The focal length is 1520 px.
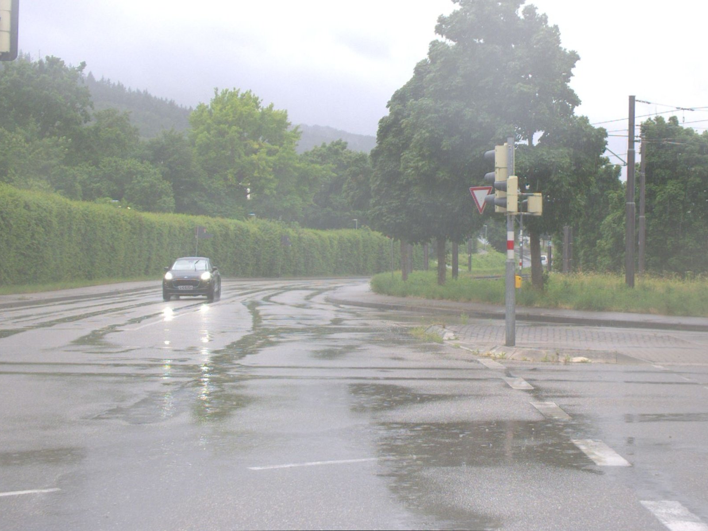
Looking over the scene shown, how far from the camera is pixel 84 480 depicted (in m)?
10.1

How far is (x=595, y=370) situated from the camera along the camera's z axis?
1982 centimetres

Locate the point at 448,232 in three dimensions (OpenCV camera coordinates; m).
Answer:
(3.36, -1.19, 54.17)

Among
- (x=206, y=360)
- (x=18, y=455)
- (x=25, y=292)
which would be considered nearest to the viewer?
(x=18, y=455)

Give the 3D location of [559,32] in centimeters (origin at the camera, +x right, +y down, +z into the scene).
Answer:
(569, -641, 4195)

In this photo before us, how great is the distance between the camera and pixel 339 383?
17.5m

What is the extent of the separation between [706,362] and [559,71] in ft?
71.9

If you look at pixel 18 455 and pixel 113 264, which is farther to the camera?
pixel 113 264

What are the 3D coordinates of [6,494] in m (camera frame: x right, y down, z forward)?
(-2.17, 1.42, 9.49)

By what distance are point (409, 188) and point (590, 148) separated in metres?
10.9

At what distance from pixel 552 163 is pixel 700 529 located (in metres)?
33.7

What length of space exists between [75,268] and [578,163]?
33.2 metres

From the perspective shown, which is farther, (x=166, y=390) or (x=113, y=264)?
(x=113, y=264)

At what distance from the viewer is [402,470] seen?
10.7 m

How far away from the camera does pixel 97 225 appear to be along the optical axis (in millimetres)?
72874

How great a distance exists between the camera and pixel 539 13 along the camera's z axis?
42.9m

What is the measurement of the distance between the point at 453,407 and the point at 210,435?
10.5 ft

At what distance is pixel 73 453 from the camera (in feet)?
37.5

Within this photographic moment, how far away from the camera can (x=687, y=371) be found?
19869mm

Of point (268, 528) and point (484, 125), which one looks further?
point (484, 125)

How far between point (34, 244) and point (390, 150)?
15559 mm

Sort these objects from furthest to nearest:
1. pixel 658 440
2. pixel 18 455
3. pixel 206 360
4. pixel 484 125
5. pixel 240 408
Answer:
pixel 484 125 → pixel 206 360 → pixel 240 408 → pixel 658 440 → pixel 18 455

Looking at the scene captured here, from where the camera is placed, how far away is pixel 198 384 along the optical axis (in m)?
16.9
